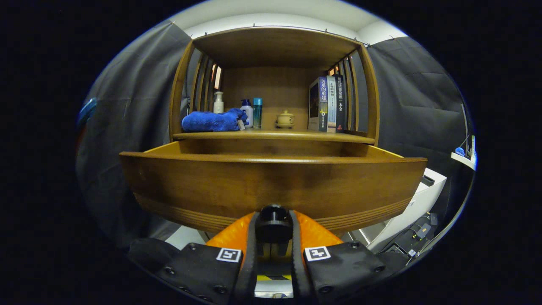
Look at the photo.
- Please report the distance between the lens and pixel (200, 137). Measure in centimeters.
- The depth at pixel (200, 137) is 28.7 centimeters.
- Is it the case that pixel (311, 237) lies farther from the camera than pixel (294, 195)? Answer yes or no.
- no
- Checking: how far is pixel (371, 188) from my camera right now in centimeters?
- The distance between the camera and pixel (371, 188) comes out to 13.8 centimeters.
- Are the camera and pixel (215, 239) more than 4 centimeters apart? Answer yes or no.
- yes
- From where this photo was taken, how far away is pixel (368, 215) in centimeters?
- The distance from the camera to pixel (368, 215) is 15.1 centimeters.
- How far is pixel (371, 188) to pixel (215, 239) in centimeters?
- Pixel (371, 188) and pixel (215, 239) sit about 17.7 centimeters from each other.
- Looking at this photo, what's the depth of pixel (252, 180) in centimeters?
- The z-distance from the camera to pixel (252, 180) is 13.2 centimeters.
